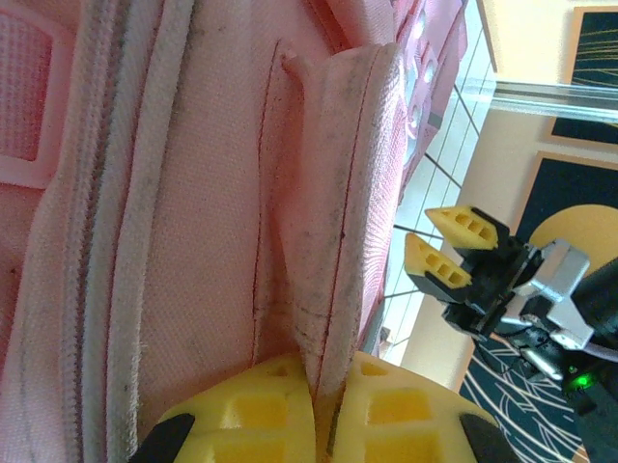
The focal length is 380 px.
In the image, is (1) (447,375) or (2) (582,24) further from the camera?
(1) (447,375)

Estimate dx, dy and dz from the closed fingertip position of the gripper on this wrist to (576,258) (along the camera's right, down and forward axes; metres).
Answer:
(0.188, -0.016, 0.171)

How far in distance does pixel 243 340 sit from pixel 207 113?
51mm

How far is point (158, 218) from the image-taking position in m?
0.073

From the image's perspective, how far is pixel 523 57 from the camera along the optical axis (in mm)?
609

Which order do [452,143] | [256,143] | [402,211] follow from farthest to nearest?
[452,143]
[402,211]
[256,143]

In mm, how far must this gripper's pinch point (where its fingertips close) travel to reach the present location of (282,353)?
10

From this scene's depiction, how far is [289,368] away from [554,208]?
0.766 m

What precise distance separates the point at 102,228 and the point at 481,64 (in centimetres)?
64.5

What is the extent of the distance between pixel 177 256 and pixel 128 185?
0.017m

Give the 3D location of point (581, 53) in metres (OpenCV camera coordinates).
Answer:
(0.406, -0.267, 0.559)

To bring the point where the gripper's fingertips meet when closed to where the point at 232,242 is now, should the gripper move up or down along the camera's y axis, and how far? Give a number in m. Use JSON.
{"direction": "up", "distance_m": 0.032}

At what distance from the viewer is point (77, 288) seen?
0.064 m

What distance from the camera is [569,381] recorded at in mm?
339

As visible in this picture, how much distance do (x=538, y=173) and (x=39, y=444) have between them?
81.3 cm

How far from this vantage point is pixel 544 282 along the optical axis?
26.2 cm

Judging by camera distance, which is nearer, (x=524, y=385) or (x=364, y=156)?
(x=364, y=156)

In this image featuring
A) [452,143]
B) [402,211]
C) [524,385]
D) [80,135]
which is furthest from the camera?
[524,385]

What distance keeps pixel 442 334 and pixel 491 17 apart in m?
0.555

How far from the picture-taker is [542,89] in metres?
0.684

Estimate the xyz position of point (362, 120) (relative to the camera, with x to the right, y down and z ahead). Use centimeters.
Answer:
(1.0, -2.1, 7.1)

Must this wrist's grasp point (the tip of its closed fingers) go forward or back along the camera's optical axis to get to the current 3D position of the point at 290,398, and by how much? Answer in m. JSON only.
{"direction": "back", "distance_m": 0.024}

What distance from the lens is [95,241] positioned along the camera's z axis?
6.4cm

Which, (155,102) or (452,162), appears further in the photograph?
(452,162)

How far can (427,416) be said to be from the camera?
0.208 ft

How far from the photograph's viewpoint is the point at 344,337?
0.071 metres

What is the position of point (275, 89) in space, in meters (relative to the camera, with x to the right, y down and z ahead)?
(-0.007, -0.033, 0.088)
